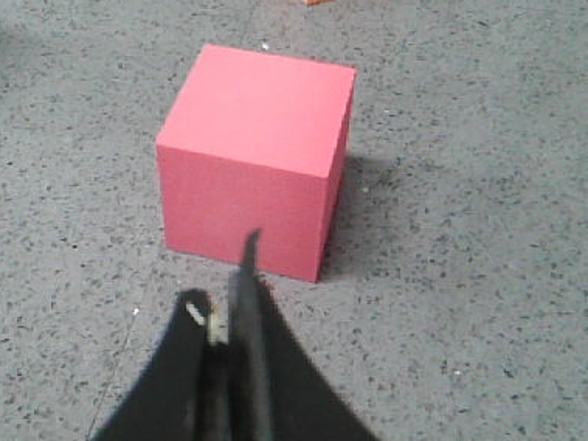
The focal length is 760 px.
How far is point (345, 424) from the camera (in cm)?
7.7
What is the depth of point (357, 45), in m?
0.402
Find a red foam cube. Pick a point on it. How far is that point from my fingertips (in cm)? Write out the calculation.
Where the fingertips would meet: at (230, 347), depth ≈ 11.7 cm
Red foam cube: at (252, 140), depth ≈ 26.7 cm
Forward = object depth − fingertip depth = 26.7 − 11.7 = 15.0 cm
Right of the fingertips ≈ 1.1 cm
Down from the fingertips ≈ -3.1 cm
Straight-line distance = √(forward² + right² + down²) = √(15.0² + 1.1² + (-3.1)²) = 15.4 cm
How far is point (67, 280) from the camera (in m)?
0.299
